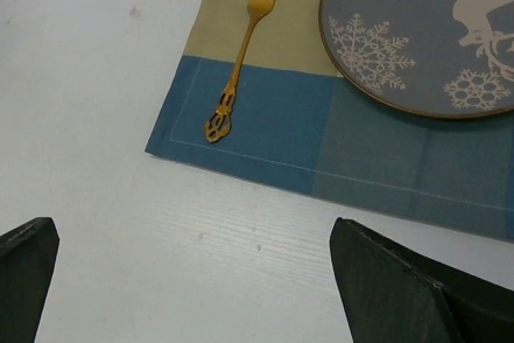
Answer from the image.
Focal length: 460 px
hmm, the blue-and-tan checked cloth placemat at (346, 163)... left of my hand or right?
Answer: right
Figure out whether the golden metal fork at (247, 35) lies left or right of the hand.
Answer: right
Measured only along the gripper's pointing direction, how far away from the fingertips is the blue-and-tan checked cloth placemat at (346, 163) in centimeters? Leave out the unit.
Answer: 16.3
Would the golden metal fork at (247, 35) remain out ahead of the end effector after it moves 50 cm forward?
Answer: no
